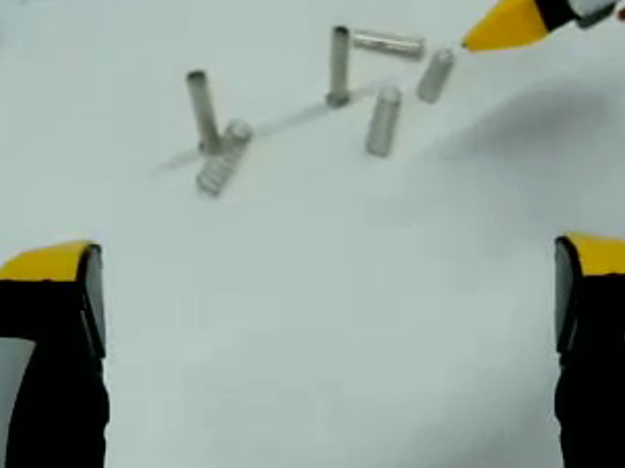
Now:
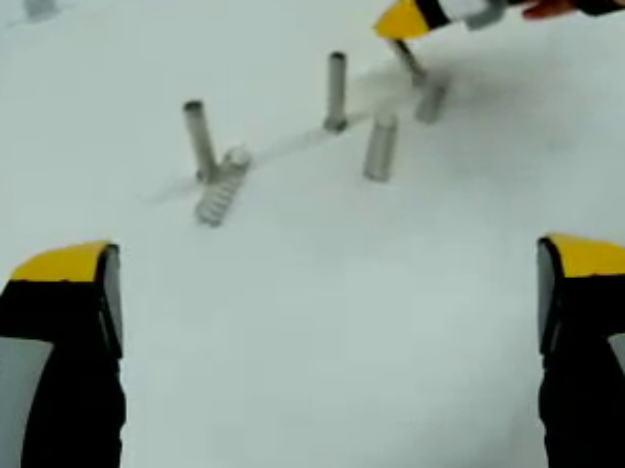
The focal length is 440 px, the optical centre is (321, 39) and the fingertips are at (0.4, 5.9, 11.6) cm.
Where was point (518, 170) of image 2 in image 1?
[521, 154]
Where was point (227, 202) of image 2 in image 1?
[228, 172]
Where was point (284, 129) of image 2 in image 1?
[287, 102]
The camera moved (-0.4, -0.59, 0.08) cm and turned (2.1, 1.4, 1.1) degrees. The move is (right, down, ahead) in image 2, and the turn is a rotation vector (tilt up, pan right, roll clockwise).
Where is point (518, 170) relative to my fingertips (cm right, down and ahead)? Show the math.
Same point in image 1: (521, 154)
Lens distortion: too large to triangulate
Depth by eye ~ 26.2 cm
Right of the camera ~ 13.1 cm
Down from the camera ~ 8.7 cm
Offset = (right, down, depth) - fingertips = (13.1, 8.7, 26.2) - (0.4, 5.9, 11.6) = (12.7, 2.8, 14.6) cm
Between the fingers? no
